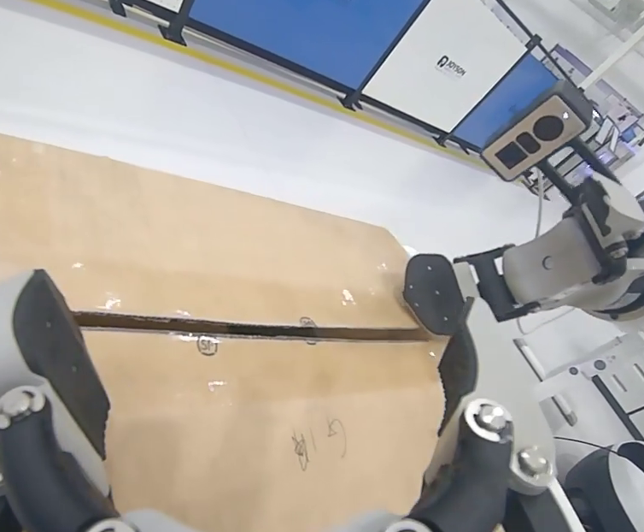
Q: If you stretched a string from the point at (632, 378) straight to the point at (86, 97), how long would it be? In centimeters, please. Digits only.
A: 339.2
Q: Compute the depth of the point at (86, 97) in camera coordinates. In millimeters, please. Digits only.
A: 1407
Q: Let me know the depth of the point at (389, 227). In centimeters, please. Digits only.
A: 229.9
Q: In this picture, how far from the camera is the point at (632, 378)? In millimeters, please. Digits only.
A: 2735
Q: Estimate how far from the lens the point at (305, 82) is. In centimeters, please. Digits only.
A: 288.3
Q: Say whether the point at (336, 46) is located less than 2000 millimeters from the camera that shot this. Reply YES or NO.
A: NO
